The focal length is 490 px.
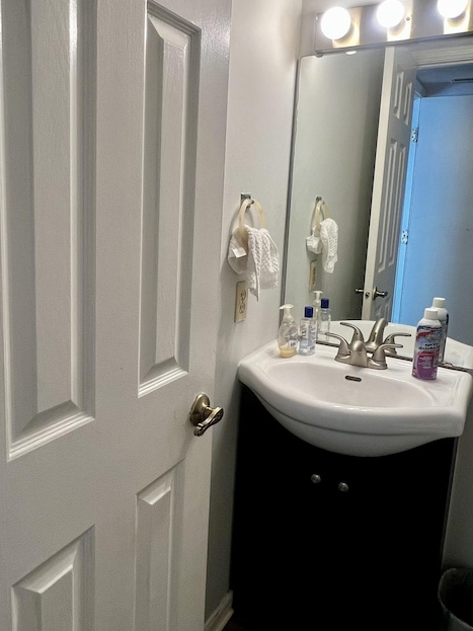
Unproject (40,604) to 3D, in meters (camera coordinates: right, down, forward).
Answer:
(-0.28, 0.40, 0.69)

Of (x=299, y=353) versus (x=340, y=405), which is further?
(x=299, y=353)

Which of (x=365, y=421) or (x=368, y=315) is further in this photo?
(x=368, y=315)

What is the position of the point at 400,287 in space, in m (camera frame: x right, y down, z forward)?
(0.56, -0.10, 1.70)

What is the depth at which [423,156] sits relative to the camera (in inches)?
63.7

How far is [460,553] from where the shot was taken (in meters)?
1.75

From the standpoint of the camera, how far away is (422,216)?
1.65 m

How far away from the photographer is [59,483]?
68 cm

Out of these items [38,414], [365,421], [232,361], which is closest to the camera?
[38,414]

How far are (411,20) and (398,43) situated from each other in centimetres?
7

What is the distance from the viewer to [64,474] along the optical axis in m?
0.69

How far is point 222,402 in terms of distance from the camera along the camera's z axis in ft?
5.10

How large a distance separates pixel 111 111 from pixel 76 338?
1.06 feet

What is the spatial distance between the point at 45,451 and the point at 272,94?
1323 mm

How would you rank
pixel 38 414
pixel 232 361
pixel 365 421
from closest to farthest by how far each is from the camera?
pixel 38 414
pixel 365 421
pixel 232 361

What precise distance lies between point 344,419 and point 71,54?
106 cm

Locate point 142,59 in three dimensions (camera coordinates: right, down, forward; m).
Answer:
(-0.14, -0.38, 0.70)

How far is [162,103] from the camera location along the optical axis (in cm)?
76

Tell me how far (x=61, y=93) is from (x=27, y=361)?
0.34 metres

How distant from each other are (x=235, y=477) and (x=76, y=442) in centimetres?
113

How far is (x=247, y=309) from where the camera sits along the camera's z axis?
1.59 meters

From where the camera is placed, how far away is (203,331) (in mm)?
985

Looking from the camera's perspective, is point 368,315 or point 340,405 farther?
point 368,315
